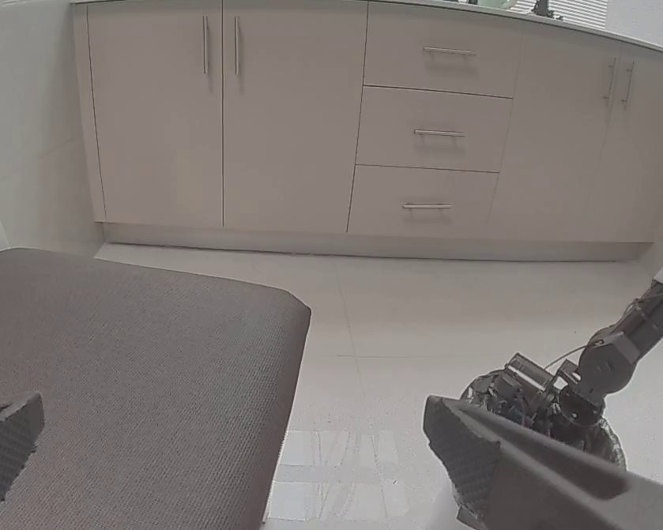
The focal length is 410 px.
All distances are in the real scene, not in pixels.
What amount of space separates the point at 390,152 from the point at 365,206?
0.17m

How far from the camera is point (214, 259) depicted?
4.093 ft

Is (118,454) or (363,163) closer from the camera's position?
(118,454)

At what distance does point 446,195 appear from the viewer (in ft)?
4.02

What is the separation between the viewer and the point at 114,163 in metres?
1.03

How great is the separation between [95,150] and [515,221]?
1314mm

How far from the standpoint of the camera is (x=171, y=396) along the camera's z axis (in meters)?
0.26

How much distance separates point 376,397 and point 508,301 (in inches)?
23.26

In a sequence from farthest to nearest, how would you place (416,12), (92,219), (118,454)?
1. (92,219)
2. (416,12)
3. (118,454)

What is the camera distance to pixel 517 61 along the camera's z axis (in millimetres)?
1036

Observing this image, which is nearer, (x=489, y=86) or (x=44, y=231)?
(x=44, y=231)

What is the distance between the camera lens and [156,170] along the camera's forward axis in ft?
3.50

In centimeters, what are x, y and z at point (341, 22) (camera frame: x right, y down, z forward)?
(5.0, -60.0, 92.7)

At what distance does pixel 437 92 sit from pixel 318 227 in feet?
1.68

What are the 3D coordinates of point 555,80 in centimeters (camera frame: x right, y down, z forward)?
(67.2, -49.6, 107.6)

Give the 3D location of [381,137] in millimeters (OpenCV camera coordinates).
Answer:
(145, -344, 1104)

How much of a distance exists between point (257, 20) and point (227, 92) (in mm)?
204

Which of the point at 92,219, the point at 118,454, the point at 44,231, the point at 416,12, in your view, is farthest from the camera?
the point at 92,219

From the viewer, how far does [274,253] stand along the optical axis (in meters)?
1.32

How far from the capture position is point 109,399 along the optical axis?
247 millimetres

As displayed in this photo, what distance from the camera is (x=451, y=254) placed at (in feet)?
4.60

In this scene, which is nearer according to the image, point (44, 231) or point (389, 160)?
point (44, 231)

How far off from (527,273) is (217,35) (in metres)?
1.23
